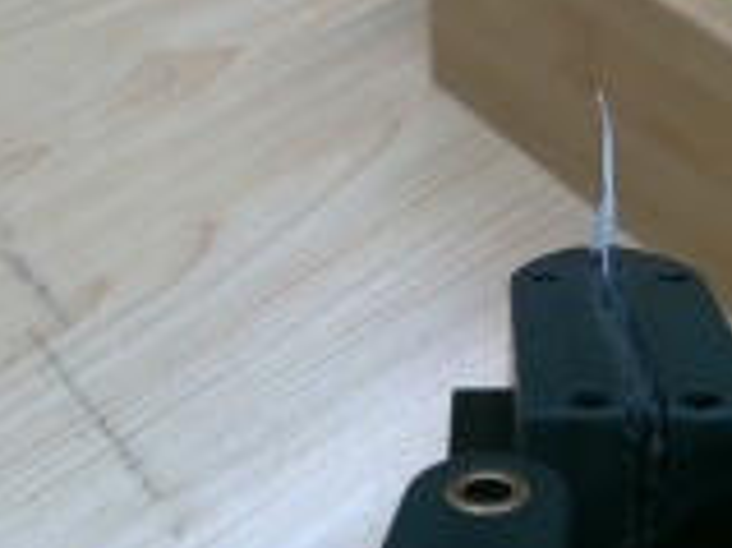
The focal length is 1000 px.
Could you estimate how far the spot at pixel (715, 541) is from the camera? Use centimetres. ~8.1 centimetres
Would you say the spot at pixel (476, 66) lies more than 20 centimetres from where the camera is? Yes
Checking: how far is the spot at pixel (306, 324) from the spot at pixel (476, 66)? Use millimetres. ~94 millimetres
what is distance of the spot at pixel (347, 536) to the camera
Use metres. ~0.221 metres
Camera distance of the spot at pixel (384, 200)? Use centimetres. ~28.8 centimetres
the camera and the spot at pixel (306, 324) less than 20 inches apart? Yes
